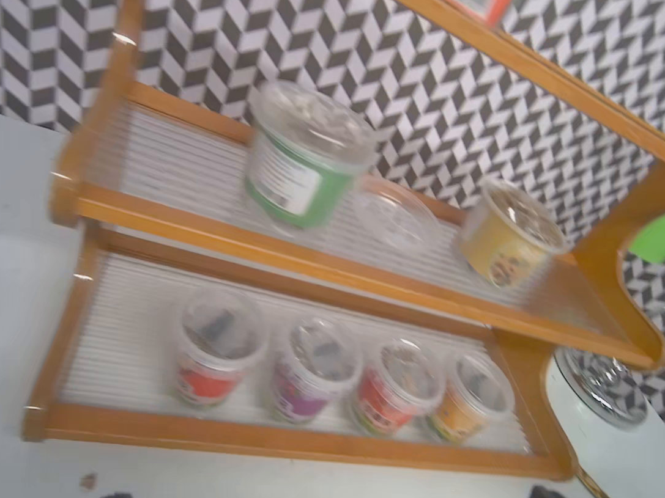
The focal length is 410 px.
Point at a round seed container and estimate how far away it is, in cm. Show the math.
Pixel: (317, 366)
Edge pixels: (273, 392), (351, 335)
Size in pixels = √((351 − 273)² + (392 − 335)²) = 97 px
True size ≈ 7.7 cm
Distance from the camera = focal length × true size / size in pixels = 410 × 7.7 / 97 = 32.5 cm
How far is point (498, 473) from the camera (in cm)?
40.2
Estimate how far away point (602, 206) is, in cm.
73.6
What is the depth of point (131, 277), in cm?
37.6
